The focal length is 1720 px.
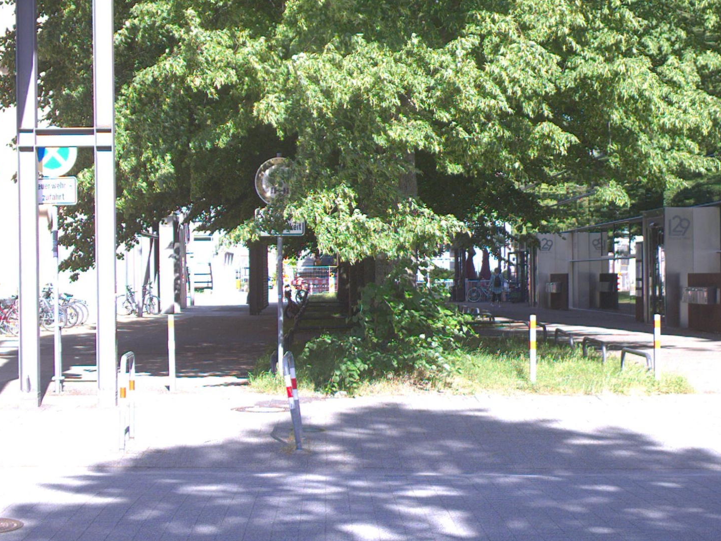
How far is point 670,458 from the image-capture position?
1517cm

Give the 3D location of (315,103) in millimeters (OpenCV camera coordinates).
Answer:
(-466, -1728, 17940)

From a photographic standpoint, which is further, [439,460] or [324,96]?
[324,96]

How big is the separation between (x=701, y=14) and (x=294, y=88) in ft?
26.3

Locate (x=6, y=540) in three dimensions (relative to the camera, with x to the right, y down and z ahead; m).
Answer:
(-2.10, 1.59, 10.21)

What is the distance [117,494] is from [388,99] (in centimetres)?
646

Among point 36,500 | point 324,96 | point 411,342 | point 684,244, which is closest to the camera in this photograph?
point 36,500

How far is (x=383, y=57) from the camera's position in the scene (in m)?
17.8

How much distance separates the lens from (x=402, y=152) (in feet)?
70.0

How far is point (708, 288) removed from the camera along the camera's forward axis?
36.4 metres

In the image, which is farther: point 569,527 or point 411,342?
point 411,342

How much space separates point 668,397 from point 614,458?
17.7ft

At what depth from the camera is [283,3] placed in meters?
21.9

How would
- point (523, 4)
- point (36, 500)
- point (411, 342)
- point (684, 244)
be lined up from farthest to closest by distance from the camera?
point (684, 244) → point (411, 342) → point (523, 4) → point (36, 500)

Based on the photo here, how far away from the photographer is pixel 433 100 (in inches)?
701

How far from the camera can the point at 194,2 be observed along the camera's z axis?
1936 cm

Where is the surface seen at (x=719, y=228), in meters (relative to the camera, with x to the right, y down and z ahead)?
(8.01, -0.94, 38.26)

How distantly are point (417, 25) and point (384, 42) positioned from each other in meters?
0.57

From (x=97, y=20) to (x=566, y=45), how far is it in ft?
19.7

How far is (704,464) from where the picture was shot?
48.7 ft

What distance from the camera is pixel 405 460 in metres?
15.0

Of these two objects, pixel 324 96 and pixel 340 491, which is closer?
pixel 340 491

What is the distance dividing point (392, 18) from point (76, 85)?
9796 millimetres
